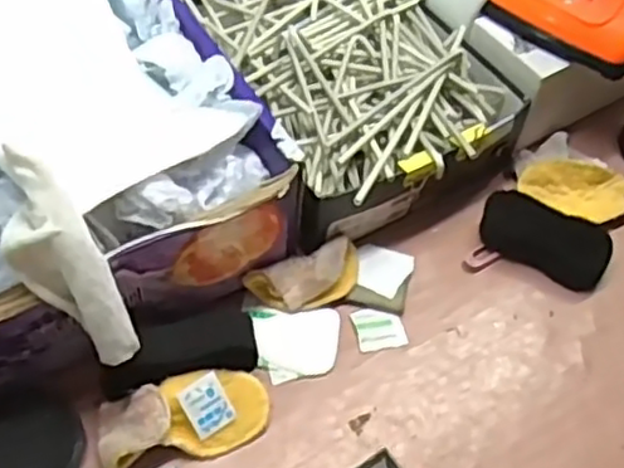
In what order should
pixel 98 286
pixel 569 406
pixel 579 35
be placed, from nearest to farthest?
pixel 98 286
pixel 569 406
pixel 579 35

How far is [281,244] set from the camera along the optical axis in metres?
0.72

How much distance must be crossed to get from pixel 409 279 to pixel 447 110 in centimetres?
16.8

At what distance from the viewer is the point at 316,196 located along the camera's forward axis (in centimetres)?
69.9

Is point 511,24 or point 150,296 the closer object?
point 150,296

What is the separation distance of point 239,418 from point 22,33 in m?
0.36

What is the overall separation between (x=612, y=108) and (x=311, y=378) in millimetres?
445

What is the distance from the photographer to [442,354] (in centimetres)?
71.4

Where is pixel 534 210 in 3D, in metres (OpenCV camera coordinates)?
(0.219, -0.023, 0.783)

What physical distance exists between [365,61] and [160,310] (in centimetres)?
32.0

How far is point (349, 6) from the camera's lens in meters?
0.83

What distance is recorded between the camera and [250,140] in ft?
2.25

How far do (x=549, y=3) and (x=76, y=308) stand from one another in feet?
1.75

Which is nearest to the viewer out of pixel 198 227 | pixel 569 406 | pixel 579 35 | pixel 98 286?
pixel 98 286

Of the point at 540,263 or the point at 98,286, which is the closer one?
the point at 98,286

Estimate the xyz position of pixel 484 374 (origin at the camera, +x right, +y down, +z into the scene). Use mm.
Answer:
(153, 124, 702)

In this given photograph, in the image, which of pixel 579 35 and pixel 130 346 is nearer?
pixel 130 346

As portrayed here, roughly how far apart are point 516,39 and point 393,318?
31.4 centimetres

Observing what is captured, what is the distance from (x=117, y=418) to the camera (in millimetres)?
649

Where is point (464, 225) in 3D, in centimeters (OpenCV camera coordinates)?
(15.2, -0.8, 79.2)

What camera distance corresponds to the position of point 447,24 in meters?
0.84

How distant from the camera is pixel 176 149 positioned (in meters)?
0.64

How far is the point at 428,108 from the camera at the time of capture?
760 millimetres
